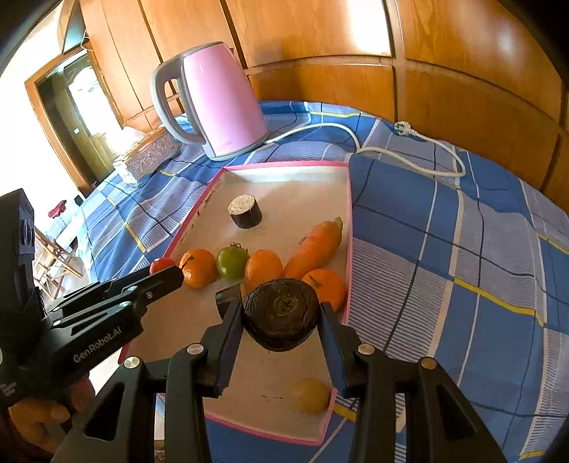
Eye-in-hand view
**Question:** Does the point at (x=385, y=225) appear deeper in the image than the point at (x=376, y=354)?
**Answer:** Yes

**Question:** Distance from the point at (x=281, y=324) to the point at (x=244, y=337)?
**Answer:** Approximately 0.086 m

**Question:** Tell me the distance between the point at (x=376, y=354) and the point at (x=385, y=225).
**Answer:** Approximately 0.186 m

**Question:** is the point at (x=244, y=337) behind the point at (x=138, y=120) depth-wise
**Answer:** No

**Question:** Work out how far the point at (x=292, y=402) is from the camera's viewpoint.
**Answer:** Approximately 0.134 m

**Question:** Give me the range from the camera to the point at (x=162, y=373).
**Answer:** Approximately 0.063 m

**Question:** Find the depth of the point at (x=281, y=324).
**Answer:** Approximately 0.104 m

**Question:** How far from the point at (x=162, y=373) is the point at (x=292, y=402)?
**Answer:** Approximately 0.112 m

